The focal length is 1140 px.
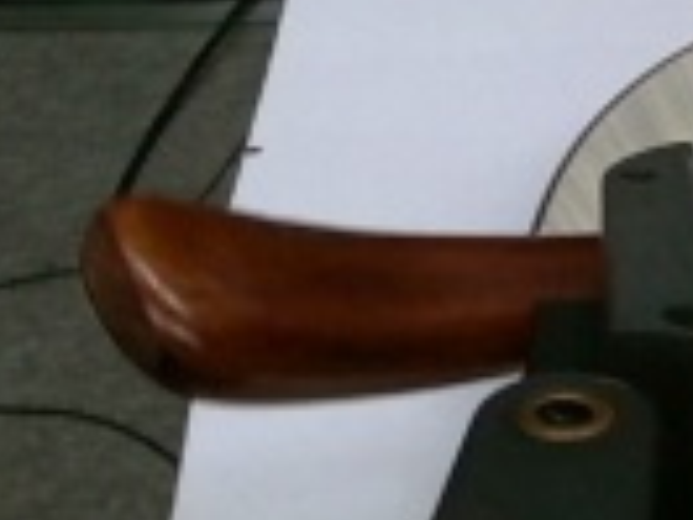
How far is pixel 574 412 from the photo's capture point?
0.076m

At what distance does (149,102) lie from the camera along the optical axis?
1347mm

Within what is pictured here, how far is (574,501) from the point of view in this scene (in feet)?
0.218

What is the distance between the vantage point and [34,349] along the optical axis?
3.694 feet

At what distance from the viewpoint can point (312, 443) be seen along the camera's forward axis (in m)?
0.211

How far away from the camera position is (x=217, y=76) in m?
1.357

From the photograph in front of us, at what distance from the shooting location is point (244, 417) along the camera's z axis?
218 millimetres

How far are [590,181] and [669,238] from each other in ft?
0.371

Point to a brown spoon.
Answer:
[564,286]

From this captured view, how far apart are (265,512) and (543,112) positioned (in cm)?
11.3

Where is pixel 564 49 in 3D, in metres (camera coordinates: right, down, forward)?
(0.054, -0.052, 0.278)

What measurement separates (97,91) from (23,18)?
0.585 ft

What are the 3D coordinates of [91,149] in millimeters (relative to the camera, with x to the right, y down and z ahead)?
(-257, -117, 1304)

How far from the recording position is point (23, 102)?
1373 mm
